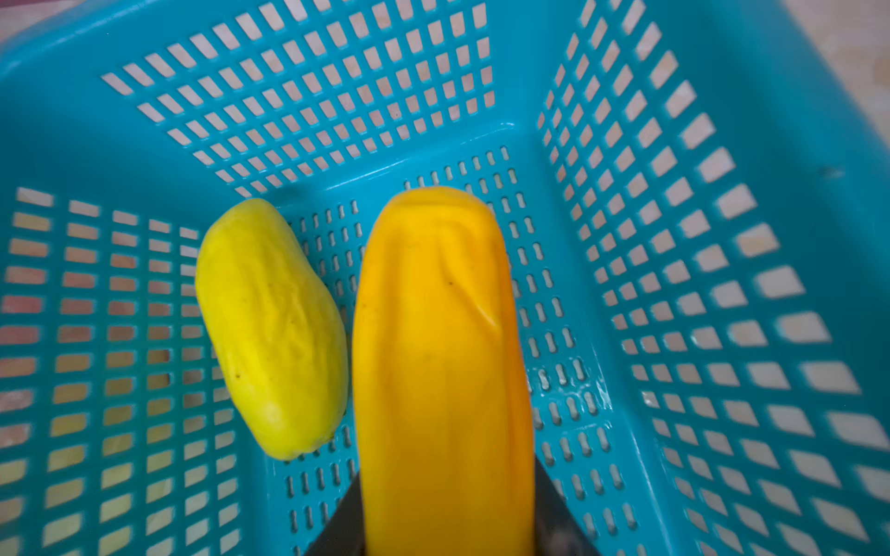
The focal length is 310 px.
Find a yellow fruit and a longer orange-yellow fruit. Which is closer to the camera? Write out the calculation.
Yellow fruit: pixel (270, 326), depth: about 13.6 cm
Longer orange-yellow fruit: pixel (432, 336), depth: about 6.0 cm
Compare the depths: 6.0 < 13.6
Closer: longer orange-yellow fruit
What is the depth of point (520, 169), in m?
0.188
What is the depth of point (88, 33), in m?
0.115
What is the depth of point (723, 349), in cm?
10.0
